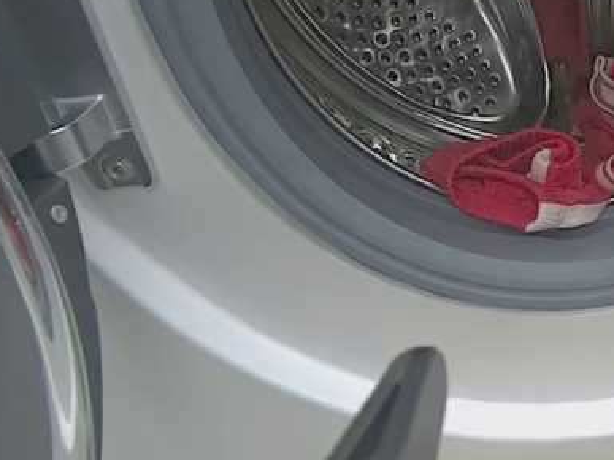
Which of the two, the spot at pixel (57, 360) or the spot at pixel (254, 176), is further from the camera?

the spot at pixel (254, 176)

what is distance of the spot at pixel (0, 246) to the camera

206 mm

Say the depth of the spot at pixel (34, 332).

212 mm

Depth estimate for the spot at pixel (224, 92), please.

341 mm

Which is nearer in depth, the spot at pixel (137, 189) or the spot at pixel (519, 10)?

the spot at pixel (137, 189)

